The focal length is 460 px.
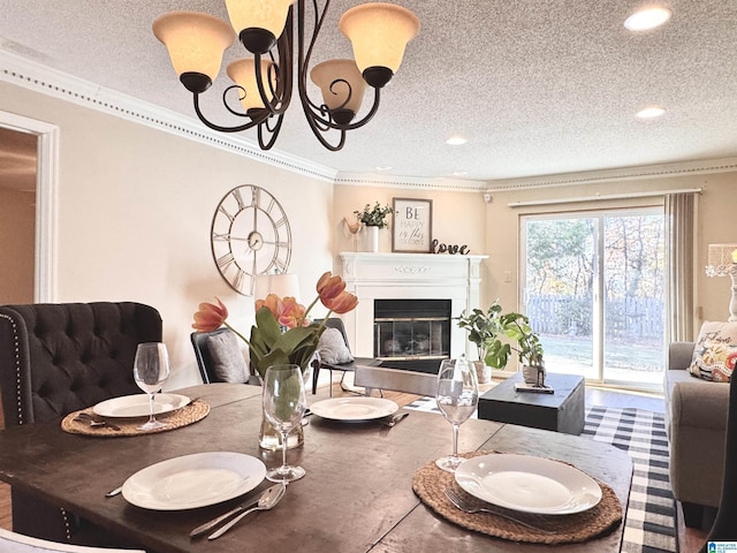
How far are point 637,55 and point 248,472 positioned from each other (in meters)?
2.74

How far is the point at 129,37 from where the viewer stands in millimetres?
2264

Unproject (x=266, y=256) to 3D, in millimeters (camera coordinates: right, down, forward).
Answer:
(-948, -187, 4266)

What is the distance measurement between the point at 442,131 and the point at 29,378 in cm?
320

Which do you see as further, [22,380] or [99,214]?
[99,214]

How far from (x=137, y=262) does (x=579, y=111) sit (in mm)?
3270

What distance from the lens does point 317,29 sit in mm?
1595

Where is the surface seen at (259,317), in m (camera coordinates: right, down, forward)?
(-0.28, 0.11, 1.18)

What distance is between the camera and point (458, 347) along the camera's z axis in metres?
5.62

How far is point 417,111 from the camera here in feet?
10.7

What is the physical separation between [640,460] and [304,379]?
2.78 meters

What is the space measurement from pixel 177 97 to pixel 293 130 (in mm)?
962

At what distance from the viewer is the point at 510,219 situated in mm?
5656

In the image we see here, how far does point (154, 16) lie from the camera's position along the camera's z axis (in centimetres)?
209

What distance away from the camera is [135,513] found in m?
0.83

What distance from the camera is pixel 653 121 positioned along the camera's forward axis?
137 inches

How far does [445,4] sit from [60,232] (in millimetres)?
2458

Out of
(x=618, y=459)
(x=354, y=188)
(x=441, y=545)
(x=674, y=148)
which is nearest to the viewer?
(x=441, y=545)

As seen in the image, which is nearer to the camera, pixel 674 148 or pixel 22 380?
pixel 22 380

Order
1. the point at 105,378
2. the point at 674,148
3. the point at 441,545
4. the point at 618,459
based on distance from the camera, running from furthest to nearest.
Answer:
the point at 674,148 → the point at 105,378 → the point at 618,459 → the point at 441,545

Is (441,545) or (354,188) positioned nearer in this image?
(441,545)

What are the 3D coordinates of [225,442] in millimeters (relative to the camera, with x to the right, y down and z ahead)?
(-379, 440, 1213)

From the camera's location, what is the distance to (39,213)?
2.67 m
